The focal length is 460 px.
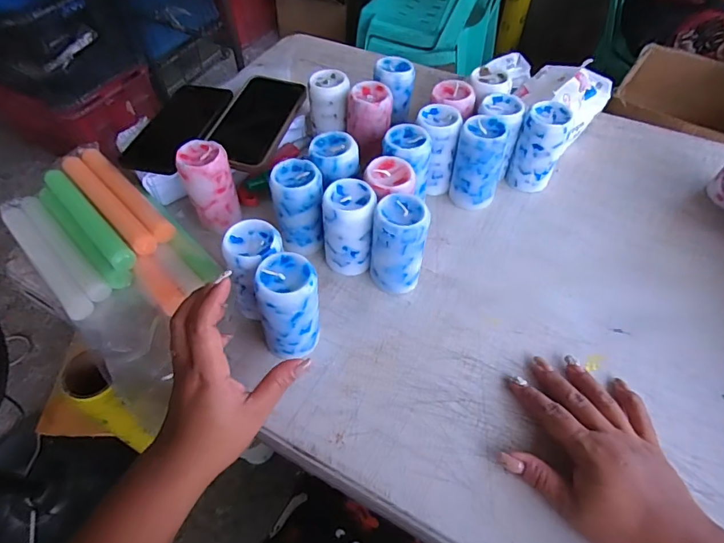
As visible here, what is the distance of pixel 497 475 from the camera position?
0.361 m

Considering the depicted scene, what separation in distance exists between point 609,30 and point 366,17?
2.351 feet

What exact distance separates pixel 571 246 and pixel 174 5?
1.483m

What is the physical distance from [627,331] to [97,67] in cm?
164.1

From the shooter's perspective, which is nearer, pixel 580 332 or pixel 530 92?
pixel 580 332

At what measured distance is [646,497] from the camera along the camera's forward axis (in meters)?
0.307

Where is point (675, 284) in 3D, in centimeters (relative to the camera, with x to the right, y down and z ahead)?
(32.4, 1.3, 47.7)

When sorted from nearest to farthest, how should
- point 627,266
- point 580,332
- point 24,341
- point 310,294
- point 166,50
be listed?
point 310,294, point 580,332, point 627,266, point 24,341, point 166,50

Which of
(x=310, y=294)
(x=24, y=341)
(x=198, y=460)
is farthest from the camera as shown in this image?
(x=24, y=341)

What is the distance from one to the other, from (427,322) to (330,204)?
0.486ft

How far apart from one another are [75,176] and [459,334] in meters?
0.472

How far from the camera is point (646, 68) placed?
111.0 cm

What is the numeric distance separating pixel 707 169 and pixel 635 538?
48.4cm

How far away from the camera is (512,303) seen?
45.8cm

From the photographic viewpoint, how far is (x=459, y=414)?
390mm

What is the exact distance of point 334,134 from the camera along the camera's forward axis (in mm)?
477

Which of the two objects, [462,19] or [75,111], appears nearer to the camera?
[462,19]

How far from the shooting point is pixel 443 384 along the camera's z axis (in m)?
0.405

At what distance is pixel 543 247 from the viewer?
500mm

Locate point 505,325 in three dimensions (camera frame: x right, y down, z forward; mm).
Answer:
(138, 52, 444)

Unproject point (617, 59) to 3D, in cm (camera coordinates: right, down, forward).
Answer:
(74.2, -61.6, 132.4)

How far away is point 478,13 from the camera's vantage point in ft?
4.253
